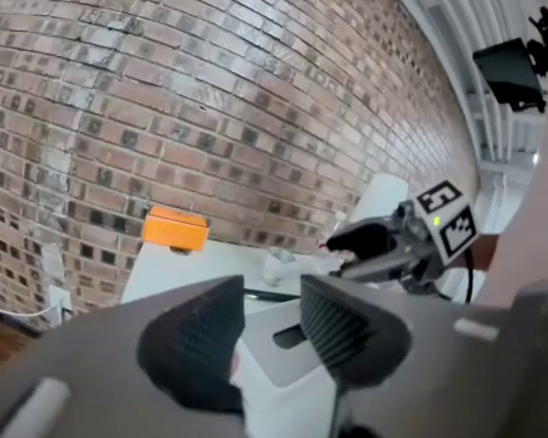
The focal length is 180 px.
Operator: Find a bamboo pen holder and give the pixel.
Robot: I can't find the bamboo pen holder in this picture.
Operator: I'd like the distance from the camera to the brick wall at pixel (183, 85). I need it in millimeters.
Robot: The distance from the camera to the brick wall at pixel (183, 85) comes out to 386 millimeters.
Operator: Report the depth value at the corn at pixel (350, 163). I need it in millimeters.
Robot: I don't see the corn anywhere in the frame.
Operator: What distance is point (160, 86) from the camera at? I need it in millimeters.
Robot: From the lens, point (160, 86) is about 363 millimeters away.
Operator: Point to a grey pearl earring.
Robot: This image doesn't seem to have a grey pearl earring in it.
